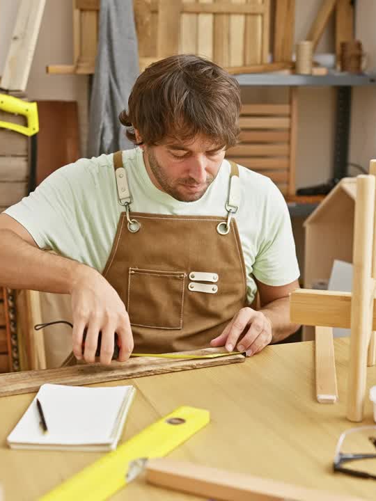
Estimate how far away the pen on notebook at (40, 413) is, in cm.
111.8
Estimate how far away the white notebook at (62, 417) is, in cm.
111.7
